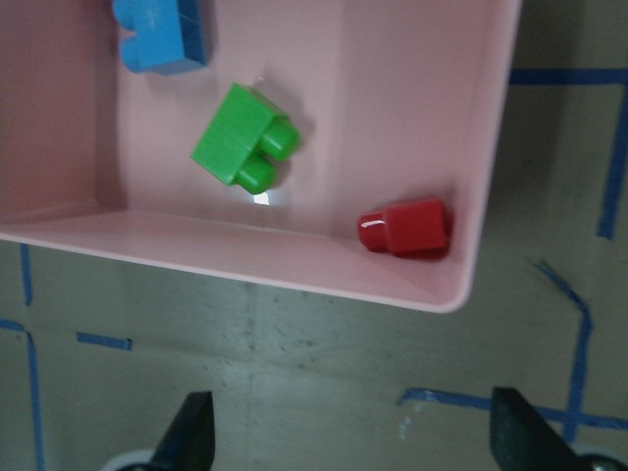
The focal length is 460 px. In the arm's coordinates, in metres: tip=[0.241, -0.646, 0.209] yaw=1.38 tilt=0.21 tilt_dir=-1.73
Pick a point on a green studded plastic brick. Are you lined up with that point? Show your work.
Green studded plastic brick: pixel (249, 130)
Where the gripper would land: (386, 276)
Error right in the image ≈ -0.094 m
Error up in the image ≈ 0.114 m
Image right, in the arm's axes = (cos(yaw), sin(yaw)) = (cos(1.38), sin(1.38)) = (0.190, 0.982)
Image up, in the arm's axes = (-sin(yaw), cos(yaw)) = (-0.982, 0.190)
Move = error right * image right + error up * image up = -0.094 * (0.190, 0.982) + 0.114 * (-0.982, 0.190) = (-0.130, -0.071) m
Goal = tip + move = (0.241, -0.646) + (-0.130, -0.071) = (0.111, -0.717) m
Length of the move = sqrt((-0.130)^2 + (-0.071)^2) = 0.148 m
Lined up (within 0.02 m)? 0.148 >= 0.02, so no
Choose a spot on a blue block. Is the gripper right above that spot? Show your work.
Blue block: pixel (164, 46)
Where the gripper would land: (386, 276)
Error right in the image ≈ -0.155 m
Error up in the image ≈ 0.176 m
Image right, in the arm's axes = (cos(yaw), sin(yaw)) = (cos(1.38), sin(1.38)) = (0.190, 0.982)
Image up, in the arm's axes = (-sin(yaw), cos(yaw)) = (-0.982, 0.190)
Move = error right * image right + error up * image up = -0.155 * (0.190, 0.982) + 0.176 * (-0.982, 0.190) = (-0.202, -0.119) m
Goal = tip + move = (0.241, -0.646) + (-0.202, -0.119) = (0.039, -0.765) m
Length of the move = sqrt((-0.202)^2 + (-0.119)^2) = 0.234 m
Lined up (within 0.02 m)? 0.234 >= 0.02, so no
